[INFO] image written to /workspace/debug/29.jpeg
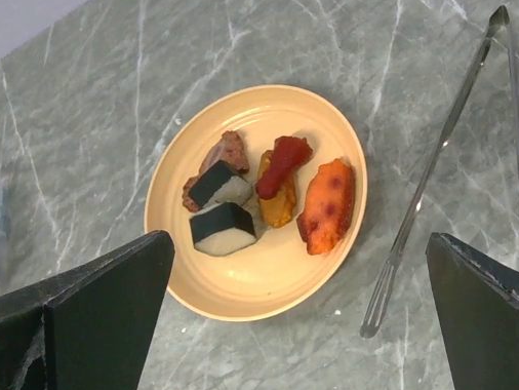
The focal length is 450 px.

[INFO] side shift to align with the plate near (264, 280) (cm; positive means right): -3.7
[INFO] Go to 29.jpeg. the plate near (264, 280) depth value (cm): 35.5
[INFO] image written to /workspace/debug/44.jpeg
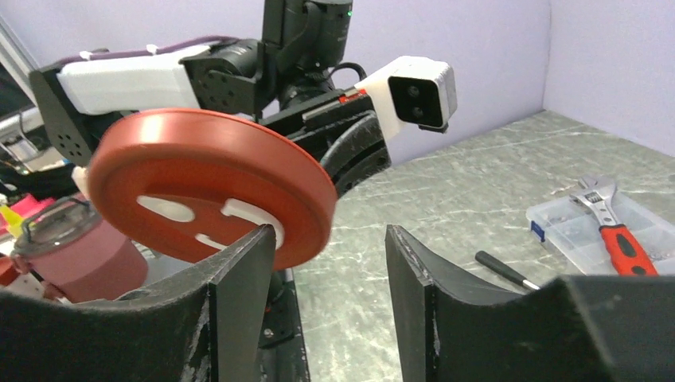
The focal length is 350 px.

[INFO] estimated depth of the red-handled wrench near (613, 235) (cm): 43.2
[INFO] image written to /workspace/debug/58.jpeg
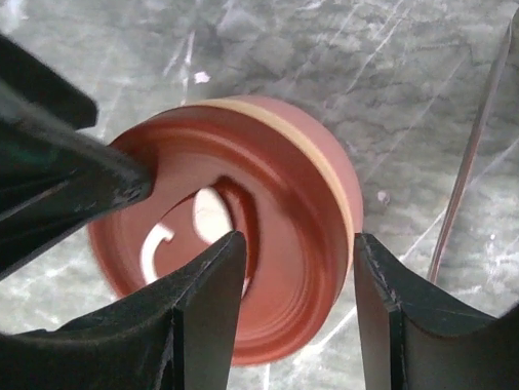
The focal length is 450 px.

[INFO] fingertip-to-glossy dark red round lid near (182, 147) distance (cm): 5.8
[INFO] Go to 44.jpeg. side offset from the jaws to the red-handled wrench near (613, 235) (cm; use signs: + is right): 34.6
